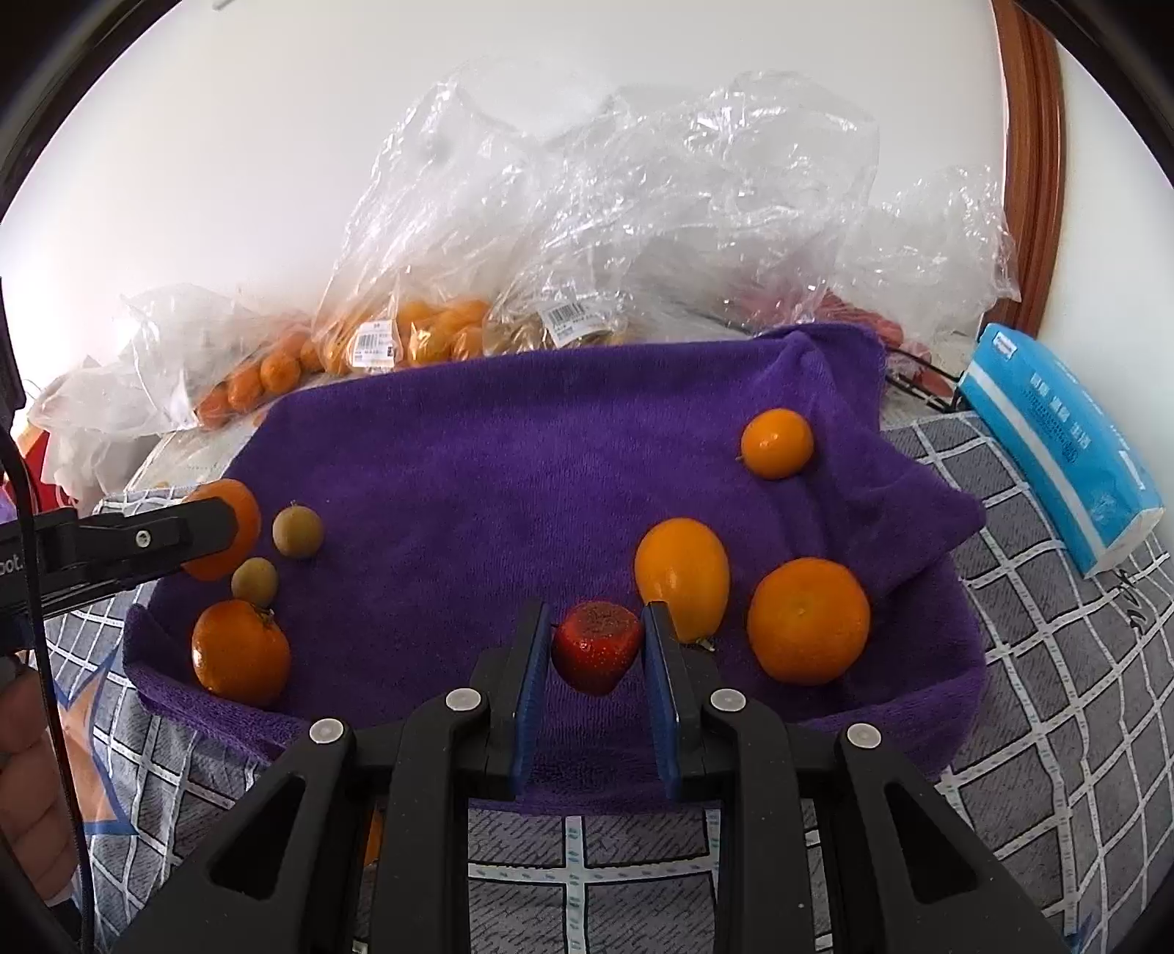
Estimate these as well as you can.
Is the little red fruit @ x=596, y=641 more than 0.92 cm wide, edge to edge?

yep

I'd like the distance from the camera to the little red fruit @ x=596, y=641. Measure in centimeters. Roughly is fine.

10 cm

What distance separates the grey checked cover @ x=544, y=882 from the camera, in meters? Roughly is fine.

0.10 m

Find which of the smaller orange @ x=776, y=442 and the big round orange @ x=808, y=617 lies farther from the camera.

the smaller orange

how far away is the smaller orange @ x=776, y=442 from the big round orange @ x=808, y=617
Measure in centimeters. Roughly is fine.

9 cm

